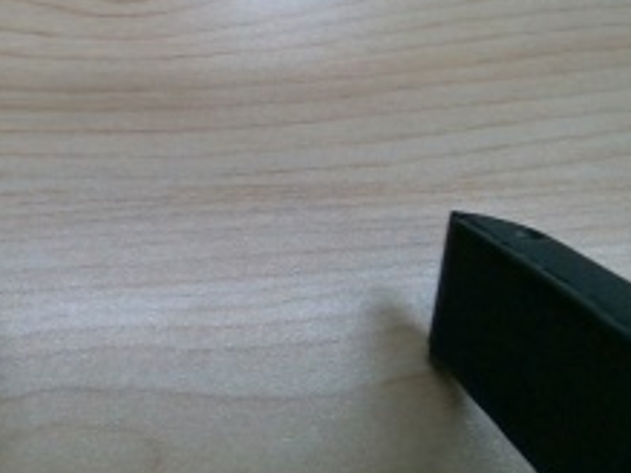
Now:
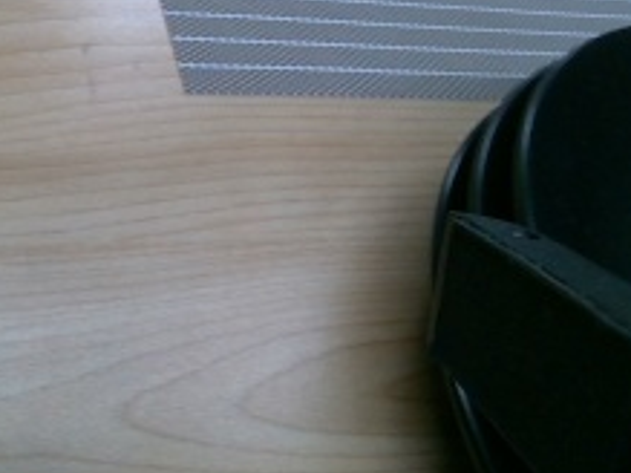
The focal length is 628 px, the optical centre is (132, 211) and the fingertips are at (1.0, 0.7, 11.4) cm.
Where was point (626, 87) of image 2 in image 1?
out of view
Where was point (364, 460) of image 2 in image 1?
out of view
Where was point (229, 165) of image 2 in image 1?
[600, 74]
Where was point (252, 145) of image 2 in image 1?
[629, 45]
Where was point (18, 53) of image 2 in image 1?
out of view
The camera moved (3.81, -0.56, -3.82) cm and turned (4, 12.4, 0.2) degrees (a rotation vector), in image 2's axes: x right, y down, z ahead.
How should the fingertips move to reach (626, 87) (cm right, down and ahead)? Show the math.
Match in image 1: out of view, so can't triangulate
Depth ≈ 17.0 cm
Right of the camera = (x - centre x) · depth / focal length = (626 - 132) · 17.0 / 628 = 13.4 cm
Down from the camera = (y - centre y) · depth / focal length = (87 - 211) · 17.0 / 628 = -3.4 cm
From the fingertips = (right, down, depth) - fingertips = (13.4, -3.4, 17.0) - (1.0, 0.7, 11.4) = (12.4, -4.1, 5.6) cm
Between the fingers? no
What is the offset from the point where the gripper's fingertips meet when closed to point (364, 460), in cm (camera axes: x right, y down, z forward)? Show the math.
Match in image 1: out of view, so can't triangulate
Depth ≈ 14.5 cm
Right of the camera = (x - centre x) · depth / focal length = (364 - 132) · 14.5 / 628 = 5.4 cm
Down from the camera = (y - centre y) · depth / focal length = (460 - 211) · 14.5 / 628 = 5.7 cm
From the fingertips = (right, down, depth) - fingertips = (5.4, 5.7, 14.5) - (1.0, 0.7, 11.4) = (4.4, 5.0, 3.1) cm
Between the fingers? no
